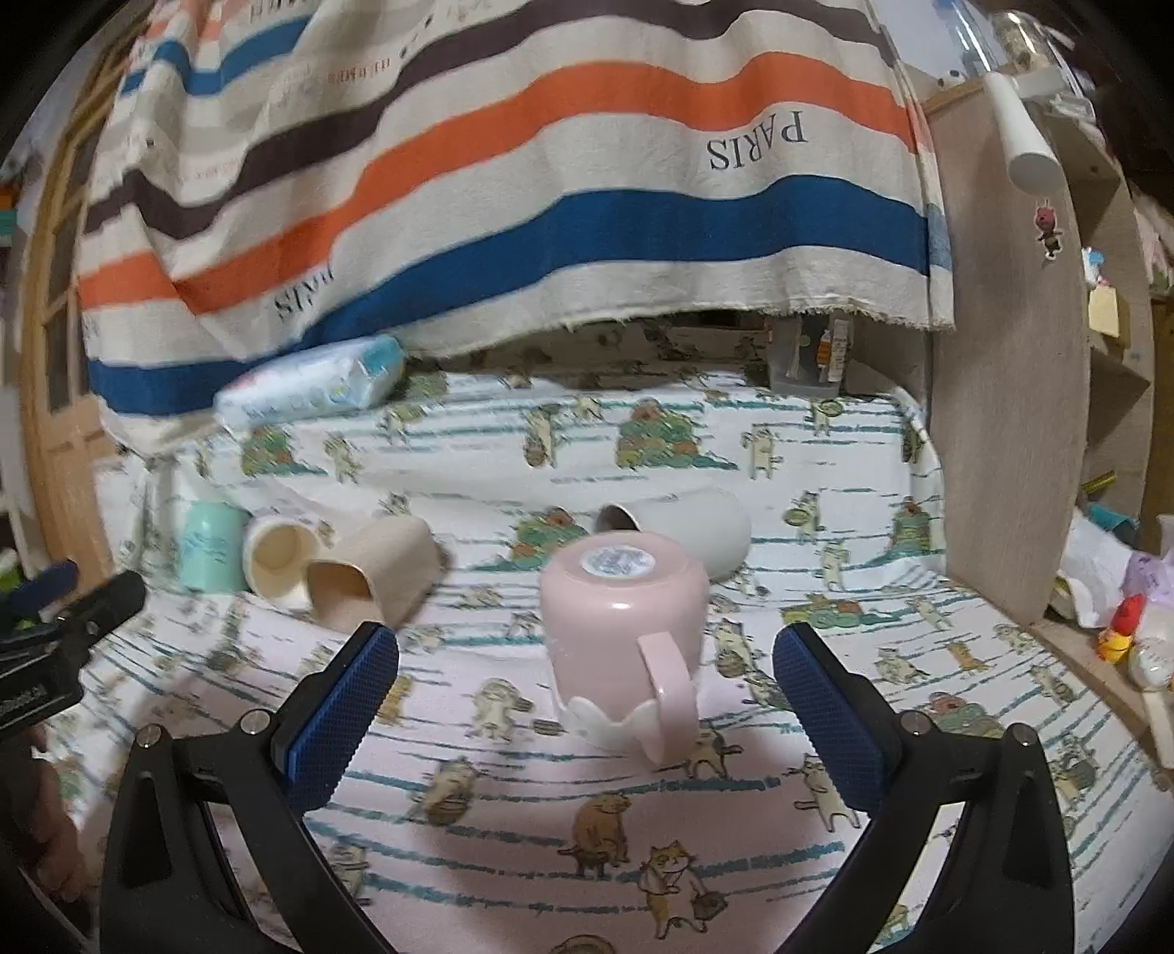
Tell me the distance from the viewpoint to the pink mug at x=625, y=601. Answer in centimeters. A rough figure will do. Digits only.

18

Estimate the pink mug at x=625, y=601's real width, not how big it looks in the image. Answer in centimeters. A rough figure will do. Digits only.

7

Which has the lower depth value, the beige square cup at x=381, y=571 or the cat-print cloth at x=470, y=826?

cat-print cloth

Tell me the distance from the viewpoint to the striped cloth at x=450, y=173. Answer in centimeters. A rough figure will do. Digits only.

33

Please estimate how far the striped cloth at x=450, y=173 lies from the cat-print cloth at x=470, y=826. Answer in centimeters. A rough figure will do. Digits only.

49

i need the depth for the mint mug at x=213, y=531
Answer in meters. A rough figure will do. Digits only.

0.33

